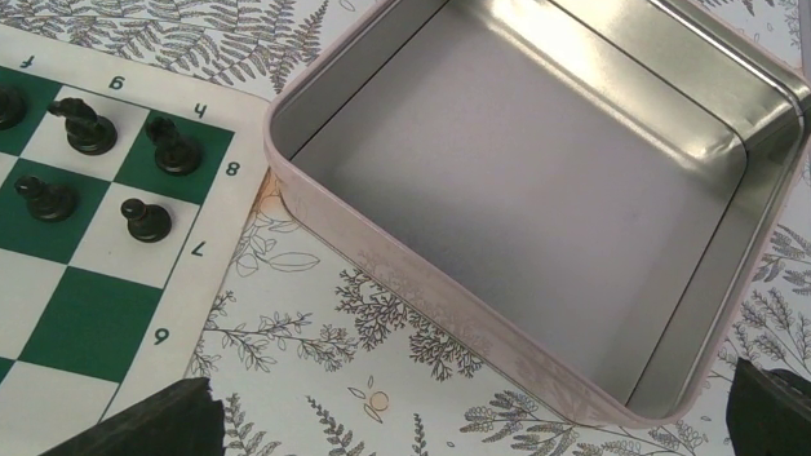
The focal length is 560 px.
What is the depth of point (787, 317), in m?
0.271
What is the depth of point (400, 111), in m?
0.269
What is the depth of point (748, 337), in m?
0.263
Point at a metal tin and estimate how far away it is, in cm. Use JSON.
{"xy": [536, 140], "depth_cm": 27.9}
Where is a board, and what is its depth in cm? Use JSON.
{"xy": [69, 305], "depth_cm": 20.9}
